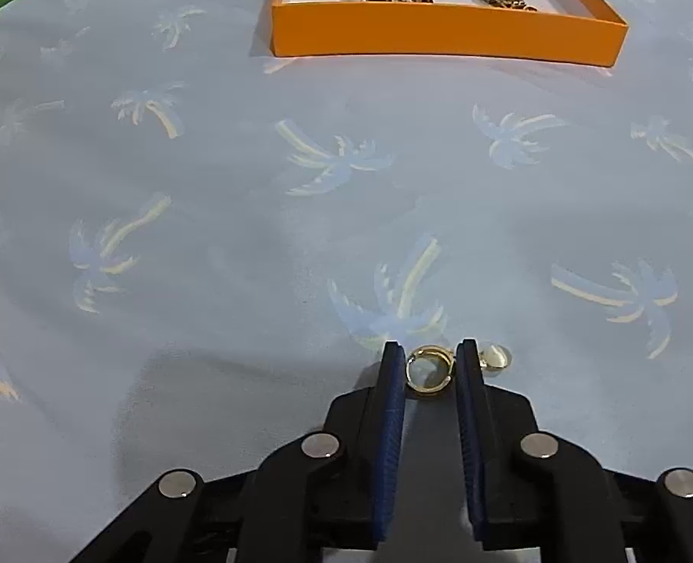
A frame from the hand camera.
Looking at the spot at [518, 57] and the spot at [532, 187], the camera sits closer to the spot at [532, 187].
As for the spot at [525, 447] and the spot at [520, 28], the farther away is the spot at [520, 28].
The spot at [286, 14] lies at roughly 8.3 in from the camera.
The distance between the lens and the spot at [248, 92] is 8.3 in.
